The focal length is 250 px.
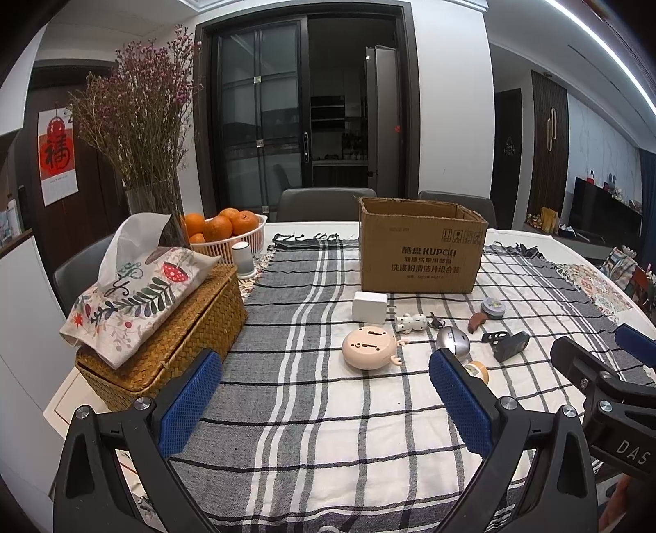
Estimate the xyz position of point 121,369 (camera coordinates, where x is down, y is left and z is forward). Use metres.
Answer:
(0.093, 0.209, 0.184)

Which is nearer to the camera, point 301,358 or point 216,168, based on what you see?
point 301,358

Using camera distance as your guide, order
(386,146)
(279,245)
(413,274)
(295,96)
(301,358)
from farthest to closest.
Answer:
1. (386,146)
2. (295,96)
3. (279,245)
4. (413,274)
5. (301,358)

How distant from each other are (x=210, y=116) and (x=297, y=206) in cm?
133.5

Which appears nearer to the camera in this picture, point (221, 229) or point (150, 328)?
point (150, 328)

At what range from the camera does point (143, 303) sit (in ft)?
0.748

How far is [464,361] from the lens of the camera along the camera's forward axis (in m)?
0.307

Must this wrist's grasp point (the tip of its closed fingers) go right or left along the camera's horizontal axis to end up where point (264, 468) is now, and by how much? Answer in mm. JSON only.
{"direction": "left", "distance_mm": 61}

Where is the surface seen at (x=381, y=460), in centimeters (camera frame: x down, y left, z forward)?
(18.3, -5.6, 20.2)

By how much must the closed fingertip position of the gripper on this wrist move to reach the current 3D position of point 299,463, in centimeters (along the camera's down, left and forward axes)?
(15.0, 2.6, 7.2)

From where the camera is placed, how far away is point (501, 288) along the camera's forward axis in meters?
0.467

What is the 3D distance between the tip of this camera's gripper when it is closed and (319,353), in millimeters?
225

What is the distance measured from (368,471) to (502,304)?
37.6 centimetres

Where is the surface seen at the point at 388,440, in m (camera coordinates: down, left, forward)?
(0.172, -0.067, 0.221)

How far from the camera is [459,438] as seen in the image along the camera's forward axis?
209 millimetres

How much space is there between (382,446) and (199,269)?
317mm

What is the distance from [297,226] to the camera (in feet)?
2.793

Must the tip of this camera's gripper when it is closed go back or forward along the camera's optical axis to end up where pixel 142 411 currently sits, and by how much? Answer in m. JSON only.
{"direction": "back", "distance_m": 0.072}

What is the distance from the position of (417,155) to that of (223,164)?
1406mm

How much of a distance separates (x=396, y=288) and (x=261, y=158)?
5.222ft

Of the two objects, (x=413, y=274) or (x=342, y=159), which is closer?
(x=413, y=274)

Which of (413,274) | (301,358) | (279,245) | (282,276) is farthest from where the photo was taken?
(279,245)

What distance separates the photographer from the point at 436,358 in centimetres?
10.3

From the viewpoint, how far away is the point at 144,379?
179mm

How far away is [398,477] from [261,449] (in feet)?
0.468

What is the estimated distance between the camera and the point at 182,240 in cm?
46.0

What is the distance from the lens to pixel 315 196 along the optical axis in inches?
35.20
